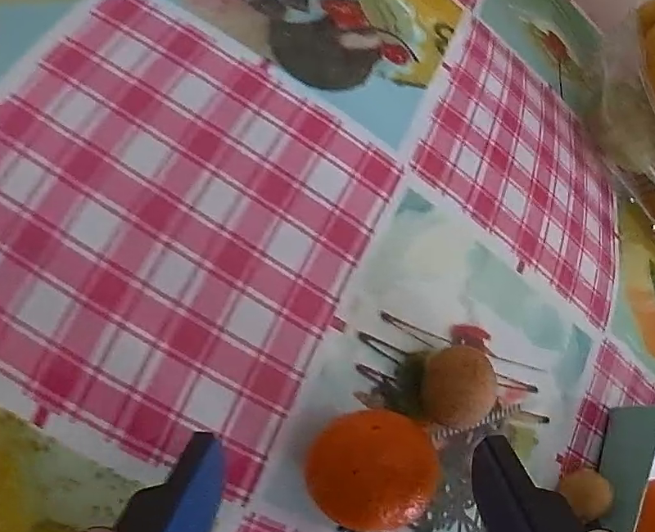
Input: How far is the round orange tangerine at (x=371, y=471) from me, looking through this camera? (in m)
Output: 0.115 m
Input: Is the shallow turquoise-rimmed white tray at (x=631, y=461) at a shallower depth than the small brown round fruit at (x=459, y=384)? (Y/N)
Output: N
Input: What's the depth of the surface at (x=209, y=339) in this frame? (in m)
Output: 0.134 m
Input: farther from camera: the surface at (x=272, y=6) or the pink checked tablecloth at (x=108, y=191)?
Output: the surface at (x=272, y=6)
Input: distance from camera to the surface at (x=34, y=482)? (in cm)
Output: 10.2 cm
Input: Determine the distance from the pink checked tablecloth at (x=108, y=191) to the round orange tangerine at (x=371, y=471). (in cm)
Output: 10.2 cm
